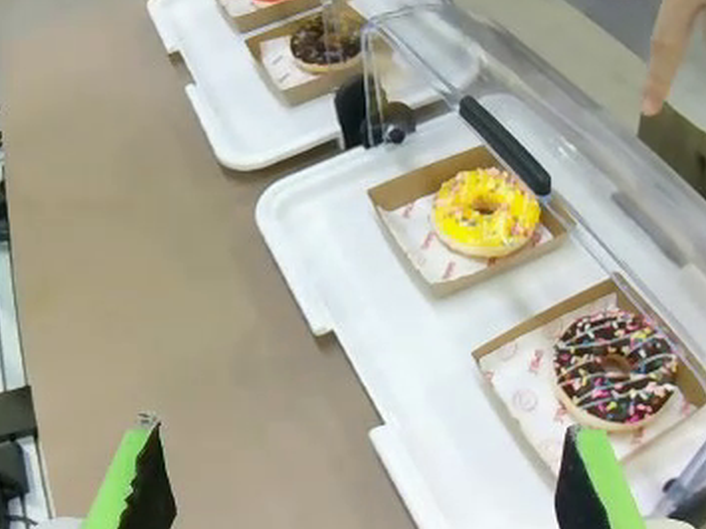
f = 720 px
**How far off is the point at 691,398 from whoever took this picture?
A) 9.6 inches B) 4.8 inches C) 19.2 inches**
C)

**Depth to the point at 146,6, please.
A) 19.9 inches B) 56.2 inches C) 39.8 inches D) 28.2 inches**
C)

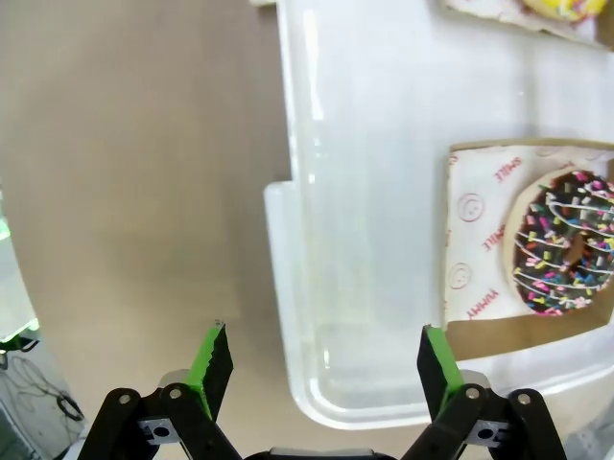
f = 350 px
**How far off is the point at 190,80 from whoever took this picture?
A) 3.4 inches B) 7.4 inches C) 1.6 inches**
B)

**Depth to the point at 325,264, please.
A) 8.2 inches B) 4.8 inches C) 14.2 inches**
A)

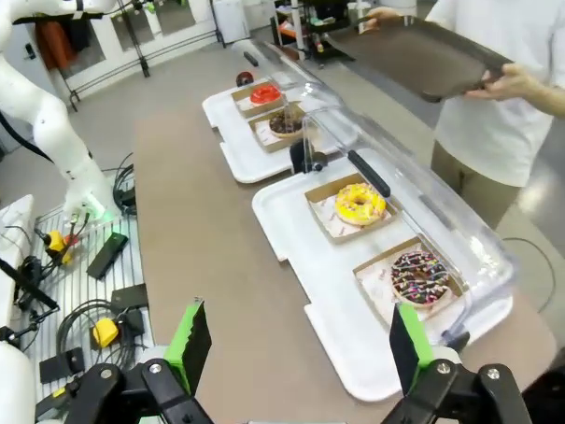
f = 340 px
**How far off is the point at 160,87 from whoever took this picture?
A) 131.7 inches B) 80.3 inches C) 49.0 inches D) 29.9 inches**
A)

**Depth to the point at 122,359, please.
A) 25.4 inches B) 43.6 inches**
A)

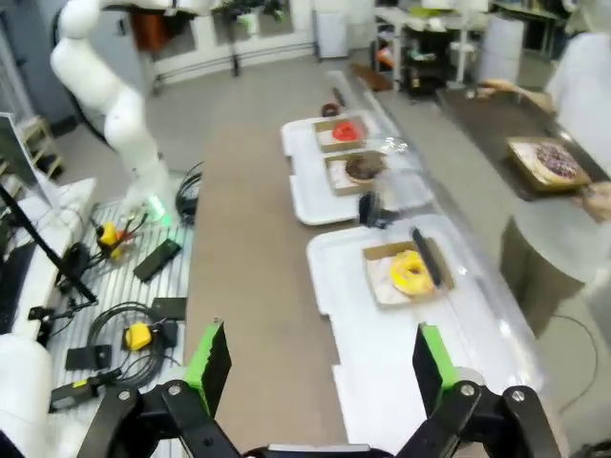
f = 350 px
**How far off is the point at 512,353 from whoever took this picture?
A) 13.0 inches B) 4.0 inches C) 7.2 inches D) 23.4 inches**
A)

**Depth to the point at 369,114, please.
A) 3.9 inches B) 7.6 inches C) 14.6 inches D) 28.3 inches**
D)

